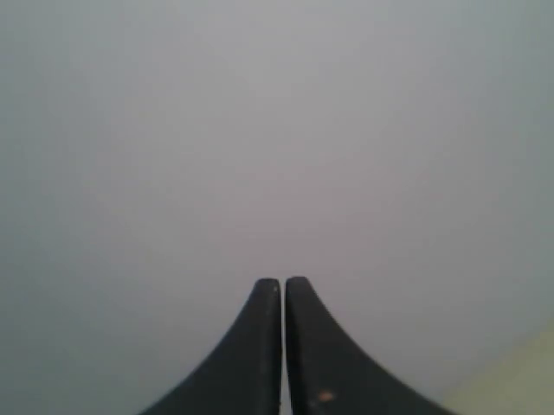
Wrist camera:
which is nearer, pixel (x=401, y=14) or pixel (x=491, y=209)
Pixel (x=401, y=14)
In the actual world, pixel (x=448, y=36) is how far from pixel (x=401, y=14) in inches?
About 2.3 inches
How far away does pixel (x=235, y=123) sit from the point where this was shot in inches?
About 17.8 inches
